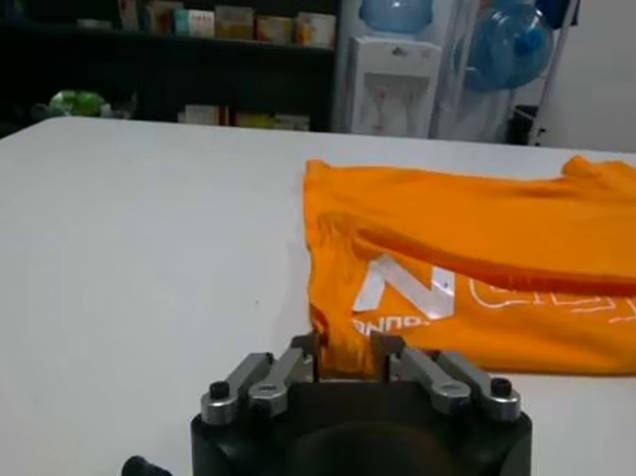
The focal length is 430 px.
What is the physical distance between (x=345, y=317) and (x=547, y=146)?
6.815 ft

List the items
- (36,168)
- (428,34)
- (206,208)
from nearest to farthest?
(206,208) < (36,168) < (428,34)

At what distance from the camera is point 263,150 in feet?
1.738

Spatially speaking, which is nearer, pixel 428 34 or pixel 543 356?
pixel 543 356

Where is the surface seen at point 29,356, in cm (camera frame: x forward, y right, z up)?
(20.8, -14.1, -5.8)

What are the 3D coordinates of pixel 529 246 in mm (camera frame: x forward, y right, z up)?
(346, 172, -7)

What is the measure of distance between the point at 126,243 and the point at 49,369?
0.401ft

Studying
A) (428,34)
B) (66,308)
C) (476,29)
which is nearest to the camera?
(66,308)

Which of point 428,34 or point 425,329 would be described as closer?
point 425,329

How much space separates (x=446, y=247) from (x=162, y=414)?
233mm

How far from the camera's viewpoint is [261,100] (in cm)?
183.5

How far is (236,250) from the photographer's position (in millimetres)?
311

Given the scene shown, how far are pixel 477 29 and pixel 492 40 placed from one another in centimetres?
9.5

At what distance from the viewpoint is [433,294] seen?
271mm

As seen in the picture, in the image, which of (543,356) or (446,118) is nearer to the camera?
(543,356)

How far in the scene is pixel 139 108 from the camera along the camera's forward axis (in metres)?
1.839

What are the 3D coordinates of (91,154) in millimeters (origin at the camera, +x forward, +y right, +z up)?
(471, -248, 91)

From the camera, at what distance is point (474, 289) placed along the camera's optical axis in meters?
0.277

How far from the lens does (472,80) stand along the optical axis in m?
1.594

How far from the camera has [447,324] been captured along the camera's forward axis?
248mm

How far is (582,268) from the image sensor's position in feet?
1.043

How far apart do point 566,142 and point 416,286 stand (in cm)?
206.7

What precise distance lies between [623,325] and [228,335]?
9.25 inches
